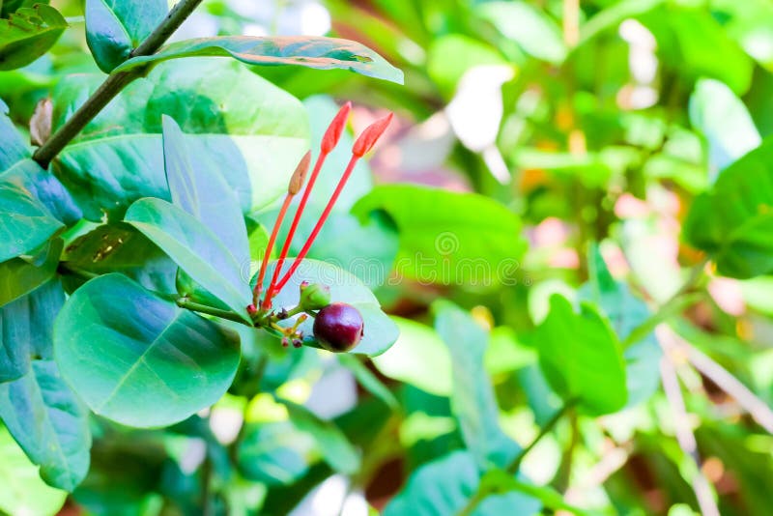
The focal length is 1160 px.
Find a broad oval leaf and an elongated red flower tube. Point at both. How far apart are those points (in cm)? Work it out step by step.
Broad oval leaf: at (279, 53), depth ≈ 19.9 cm
Elongated red flower tube: at (312, 180), depth ≈ 21.4 cm
Offset in the image plane ≈ 2.1 cm
Depth offset = 21.4 − 19.9 = 1.5 cm
Straight-line distance = √(offset in the image plane² + depth offset²) = √(2.1² + 1.5²) = 2.6 cm
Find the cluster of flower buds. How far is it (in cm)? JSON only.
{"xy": [313, 298], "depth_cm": 20.6}
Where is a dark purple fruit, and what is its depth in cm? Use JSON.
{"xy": [338, 327], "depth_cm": 20.4}
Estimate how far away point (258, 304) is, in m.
0.212
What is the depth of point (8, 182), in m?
0.216
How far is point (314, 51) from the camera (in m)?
0.201
